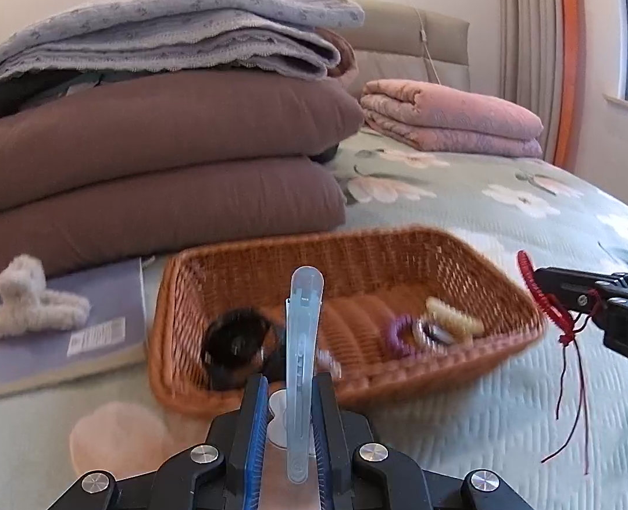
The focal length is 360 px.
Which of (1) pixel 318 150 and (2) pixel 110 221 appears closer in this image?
(2) pixel 110 221

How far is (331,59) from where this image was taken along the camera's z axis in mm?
472

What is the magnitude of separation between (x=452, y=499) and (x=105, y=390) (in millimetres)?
279

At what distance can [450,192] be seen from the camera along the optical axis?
711mm

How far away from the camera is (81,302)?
30.1 cm

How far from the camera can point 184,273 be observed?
1.003 feet

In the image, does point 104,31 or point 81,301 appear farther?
point 104,31

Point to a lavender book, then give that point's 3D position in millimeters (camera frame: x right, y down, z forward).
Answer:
(95, 311), at (-221, 53, 311)

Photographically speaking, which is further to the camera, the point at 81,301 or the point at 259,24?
the point at 259,24

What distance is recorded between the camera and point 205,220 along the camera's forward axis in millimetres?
429

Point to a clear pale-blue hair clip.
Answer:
(303, 336)

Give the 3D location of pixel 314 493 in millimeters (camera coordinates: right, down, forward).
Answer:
(2, 143, 182)

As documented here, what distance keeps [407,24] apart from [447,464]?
1.81 metres

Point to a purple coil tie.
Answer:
[396,332]

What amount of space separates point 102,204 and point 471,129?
3.710 ft

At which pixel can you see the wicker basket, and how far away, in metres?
[468, 254], 0.331 metres

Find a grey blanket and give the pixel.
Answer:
(174,34)

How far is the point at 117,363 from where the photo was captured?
10.23 inches

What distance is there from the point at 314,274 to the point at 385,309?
207mm

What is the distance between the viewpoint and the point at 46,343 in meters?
0.27

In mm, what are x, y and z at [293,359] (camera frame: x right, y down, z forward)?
(-7, 37, 123)

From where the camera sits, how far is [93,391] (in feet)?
0.79
